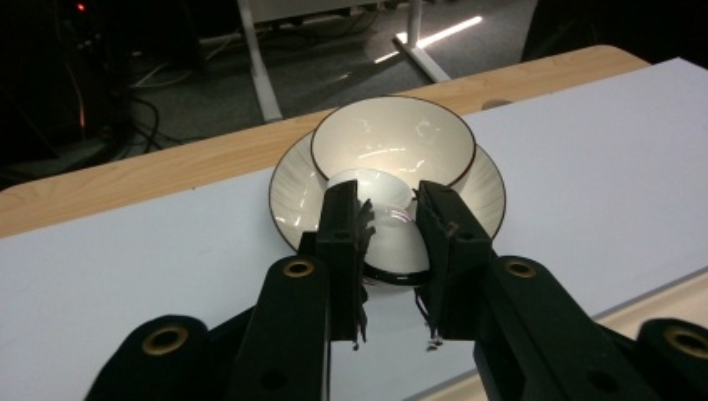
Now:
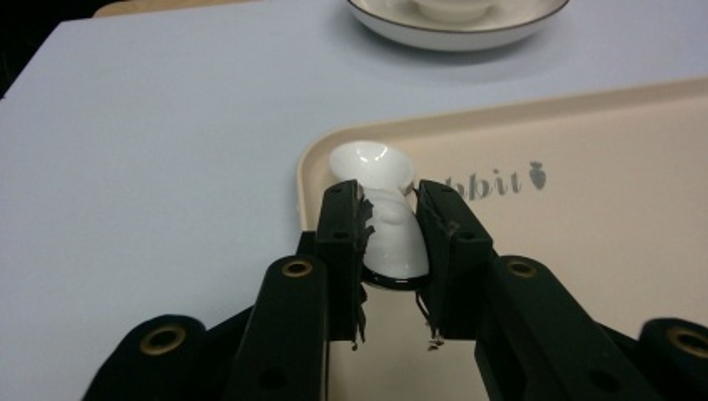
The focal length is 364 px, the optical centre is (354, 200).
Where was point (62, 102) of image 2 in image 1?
out of view
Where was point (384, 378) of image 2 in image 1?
out of view
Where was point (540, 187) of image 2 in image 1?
out of view
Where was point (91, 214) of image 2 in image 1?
out of view
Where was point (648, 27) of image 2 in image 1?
[576, 202]
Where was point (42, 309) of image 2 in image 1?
out of view
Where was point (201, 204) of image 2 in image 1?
out of view
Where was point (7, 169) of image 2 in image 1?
out of view
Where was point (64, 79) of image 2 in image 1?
out of view
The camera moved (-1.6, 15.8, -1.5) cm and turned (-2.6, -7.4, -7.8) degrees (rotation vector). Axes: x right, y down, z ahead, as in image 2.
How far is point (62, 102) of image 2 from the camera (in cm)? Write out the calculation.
Match in image 1: out of view, so can't triangulate
Depth ≈ 25.9 cm
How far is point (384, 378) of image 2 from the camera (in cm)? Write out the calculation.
Match in image 1: out of view, so can't triangulate
Depth ≈ 13.3 cm
